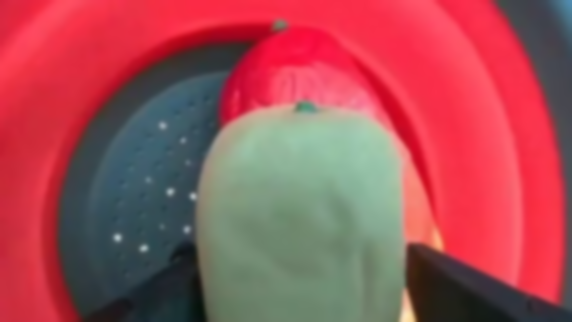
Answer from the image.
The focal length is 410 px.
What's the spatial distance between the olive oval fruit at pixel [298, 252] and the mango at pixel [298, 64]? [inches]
2.5
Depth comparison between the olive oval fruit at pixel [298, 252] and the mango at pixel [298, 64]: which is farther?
mango
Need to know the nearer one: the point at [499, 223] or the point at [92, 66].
point at [92, 66]
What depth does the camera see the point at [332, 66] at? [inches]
5.0
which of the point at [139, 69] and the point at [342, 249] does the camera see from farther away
point at [139, 69]
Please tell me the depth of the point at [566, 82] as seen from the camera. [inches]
4.9
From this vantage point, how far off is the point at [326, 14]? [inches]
5.1
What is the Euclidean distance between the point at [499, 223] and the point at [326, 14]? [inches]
3.7
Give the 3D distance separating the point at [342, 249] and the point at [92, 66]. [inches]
3.1
